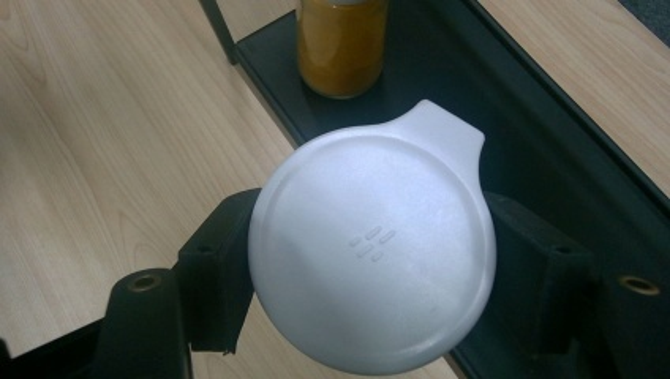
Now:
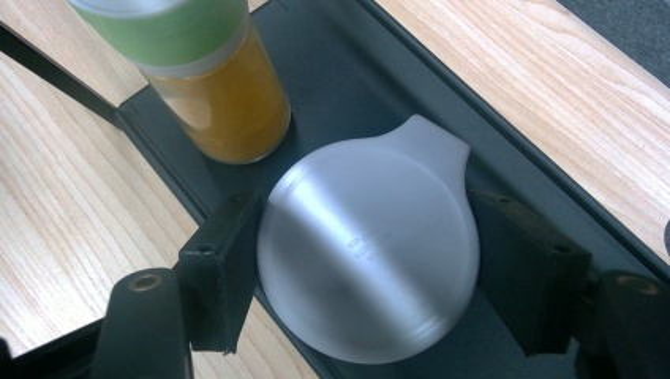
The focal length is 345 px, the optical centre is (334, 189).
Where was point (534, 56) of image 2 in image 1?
[587, 40]
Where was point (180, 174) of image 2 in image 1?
[284, 104]
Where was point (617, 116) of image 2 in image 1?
[653, 96]
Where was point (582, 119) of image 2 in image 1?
[622, 96]
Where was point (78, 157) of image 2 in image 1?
[195, 84]
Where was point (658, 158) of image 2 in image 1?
out of view
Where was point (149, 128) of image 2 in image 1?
[259, 65]
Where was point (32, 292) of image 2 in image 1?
[156, 185]
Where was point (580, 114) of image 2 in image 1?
[622, 92]
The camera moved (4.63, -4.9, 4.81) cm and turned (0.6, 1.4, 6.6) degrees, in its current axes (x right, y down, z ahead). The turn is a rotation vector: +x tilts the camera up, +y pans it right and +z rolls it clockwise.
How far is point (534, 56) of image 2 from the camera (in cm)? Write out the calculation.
Match in image 1: (587, 40)
Lens distortion: small
Without the rotation = (587, 40) rotated by (-0.6, -1.4, -6.6) degrees = (555, 20)
Disparity in y = 20 - 56 = -36 px
Pixels from centre = 20 - 189 = -169 px
Depth = (focal length · move down - pixels from centre · move ahead) / disparity = (345 · (-4.9) - (-169) · 4.81) / (-36) = (-1690.5 - (-812.89)) / (-36) = -877.61 / (-36) = 24.4 cm
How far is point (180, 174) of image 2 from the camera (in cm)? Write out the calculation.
Match in image 1: (284, 104)
Lens distortion: small
Without the rotation = (284, 104) rotated by (-0.6, -1.4, -6.6) degrees = (266, 114)
Disparity in x = 266 - 180 = 86 px
Pixels from centre = 266 - 334 = -68 px
Depth = (focal length · move right - pixels from centre · move ahead) / disparity = (345 · 4.63 - (-68) · 4.81) / 86 = (1597.35 - (-327.08)) / 86 = 1924.43 / 86 = 22.4 cm
